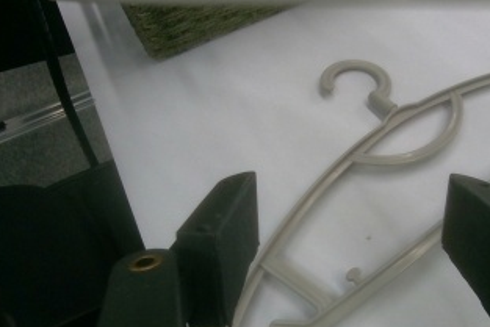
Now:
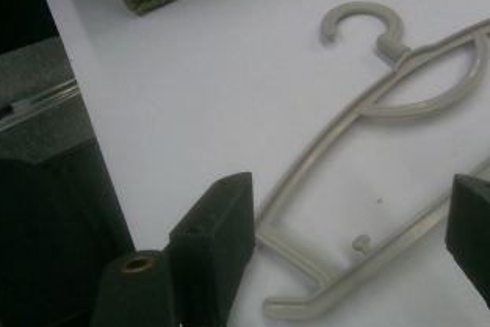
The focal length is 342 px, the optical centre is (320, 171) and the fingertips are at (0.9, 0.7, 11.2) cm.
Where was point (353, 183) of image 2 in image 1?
[346, 223]
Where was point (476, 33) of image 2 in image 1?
[453, 94]
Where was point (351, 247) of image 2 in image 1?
[344, 279]
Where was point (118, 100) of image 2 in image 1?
[137, 139]
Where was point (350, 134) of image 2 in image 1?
[345, 179]
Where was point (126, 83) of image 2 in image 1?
[144, 123]
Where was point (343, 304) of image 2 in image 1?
out of view
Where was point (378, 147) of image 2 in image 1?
[368, 191]
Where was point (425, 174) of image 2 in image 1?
[408, 215]
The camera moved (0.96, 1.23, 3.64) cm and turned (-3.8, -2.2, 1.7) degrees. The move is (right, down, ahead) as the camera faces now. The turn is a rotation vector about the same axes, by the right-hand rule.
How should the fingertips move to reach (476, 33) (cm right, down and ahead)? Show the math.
Same point in image 1: (453, 94)
Lens distortion: small
Without the rotation = (453, 94) rotated by (3.8, 2.2, -1.7) degrees = (468, 64)
Parallax in y = 64 - 33 = 31 px
Pixels from centre = 64 - 171 = -107 px
Depth = (focal length * move down - pixels from centre * move ahead) / parallax = (342 * 1.23 - (-107) * 3.64) / 31 = (420.66 - (-389.48)) / 31 = 810.14 / 31 = 26.1 cm
Right of the camera ≈ 12.0 cm
Down from the camera ≈ -10.7 cm
From the fingertips = (right, down, depth) - fingertips = (12.0, -10.7, 26.1) - (0.9, 0.7, 11.2) = (11.1, -11.4, 14.9) cm
Between the fingers? no
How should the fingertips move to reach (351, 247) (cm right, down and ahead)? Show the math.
Same point in image 1: (344, 279)
Lens distortion: small
Without the rotation = (344, 279) rotated by (3.8, 2.2, -1.7) degrees = (359, 254)
Parallax in x = 359 - 351 = 8 px, too small to triangulate
Depth ≈ 19.3 cm
Right of the camera = (x - centre x) * depth / focal length = (351 - 320) * 19.3 / 342 = 1.7 cm
Down from the camera = (y - centre y) * depth / focal length = (247 - 171) * 19.3 / 342 = 4.3 cm
From the fingertips = (right, down, depth) - fingertips = (1.7, 4.3, 19.3) - (0.9, 0.7, 11.2) = (0.8, 3.6, 8.1) cm
Between the fingers? no
